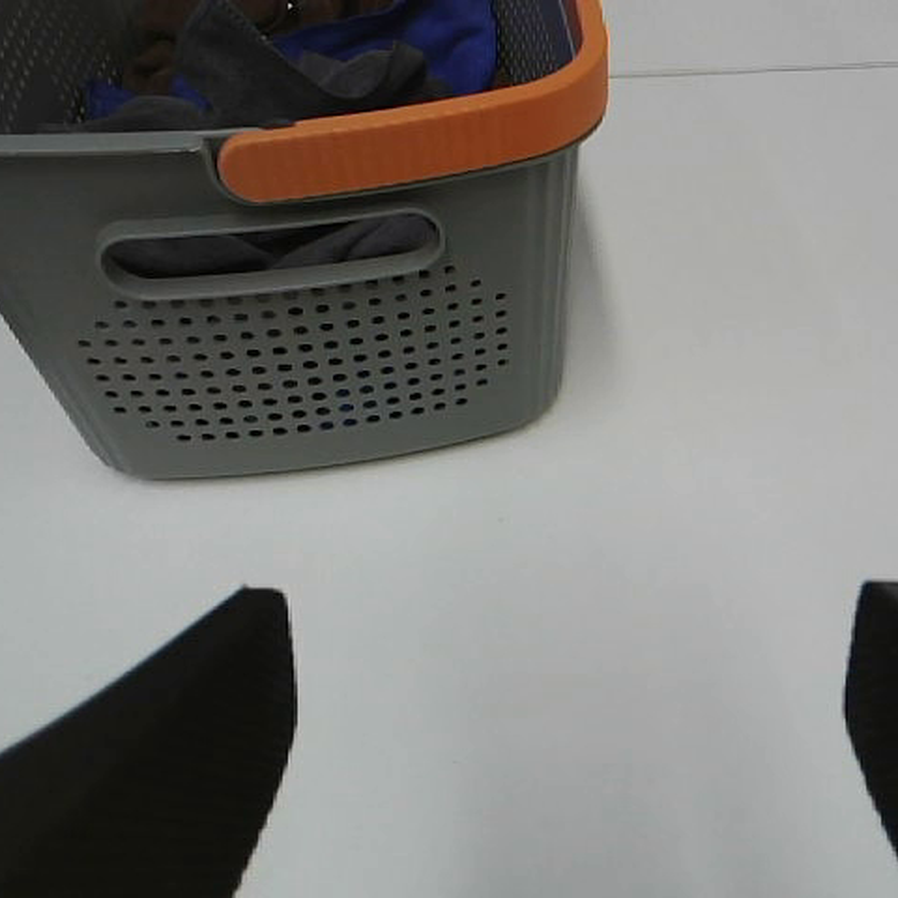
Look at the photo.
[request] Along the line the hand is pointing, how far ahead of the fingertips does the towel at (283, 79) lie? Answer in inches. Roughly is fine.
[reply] Around 14 in to go.
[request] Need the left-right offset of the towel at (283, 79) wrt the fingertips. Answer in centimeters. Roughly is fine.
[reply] Close to 13 cm left.
